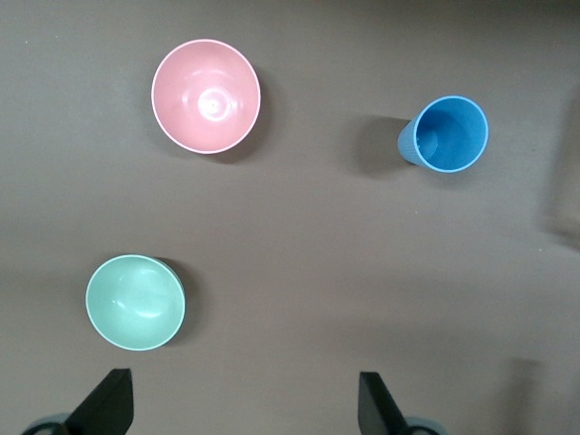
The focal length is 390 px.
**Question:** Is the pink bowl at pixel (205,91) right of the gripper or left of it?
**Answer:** left

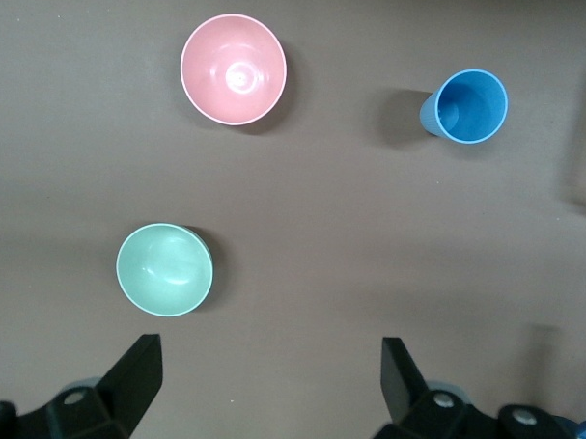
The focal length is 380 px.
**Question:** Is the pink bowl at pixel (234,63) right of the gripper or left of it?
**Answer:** left

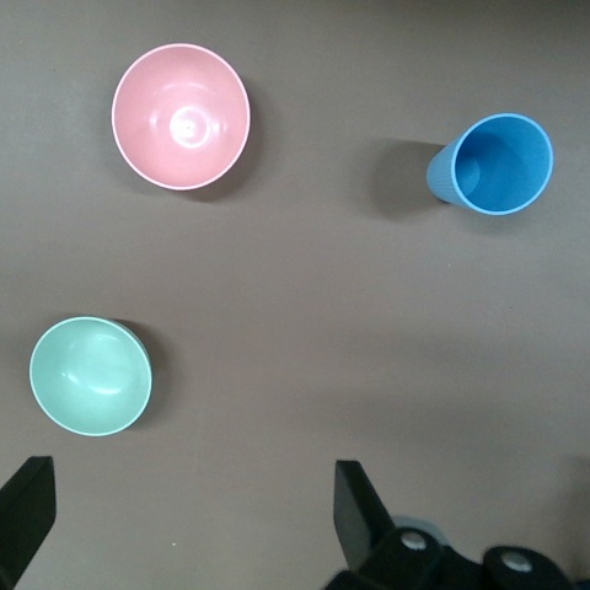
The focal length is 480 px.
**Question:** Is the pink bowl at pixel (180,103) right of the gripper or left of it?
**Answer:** left

